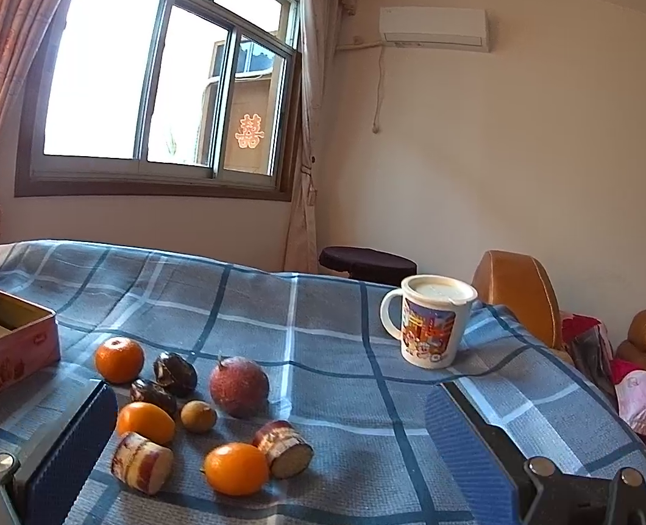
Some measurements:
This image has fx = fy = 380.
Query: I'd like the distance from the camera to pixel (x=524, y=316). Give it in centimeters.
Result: 112.8 centimeters
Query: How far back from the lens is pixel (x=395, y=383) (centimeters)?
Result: 39.3 centimeters
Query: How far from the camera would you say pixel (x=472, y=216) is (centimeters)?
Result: 234.1 centimeters
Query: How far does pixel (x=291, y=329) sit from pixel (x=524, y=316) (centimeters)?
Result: 97.7 centimeters
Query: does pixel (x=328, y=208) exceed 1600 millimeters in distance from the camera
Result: Yes
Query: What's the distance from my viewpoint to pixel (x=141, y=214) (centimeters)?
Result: 149.9 centimeters
